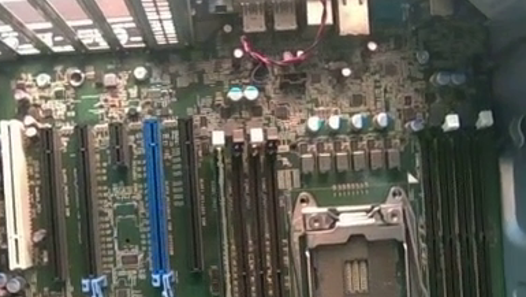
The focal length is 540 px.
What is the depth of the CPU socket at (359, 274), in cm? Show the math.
Real span ≈ 7.5 cm
Endpoints: (295, 279), (418, 270)
Span in the image = √((418 - 295)² + (279 - 270)²) = 123 px
Distance = focal length · real span / span in the image = 540 · 7.5 / 123 = 32.9 cm
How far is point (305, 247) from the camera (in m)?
0.32
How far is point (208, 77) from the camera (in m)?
0.33
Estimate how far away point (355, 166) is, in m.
0.32
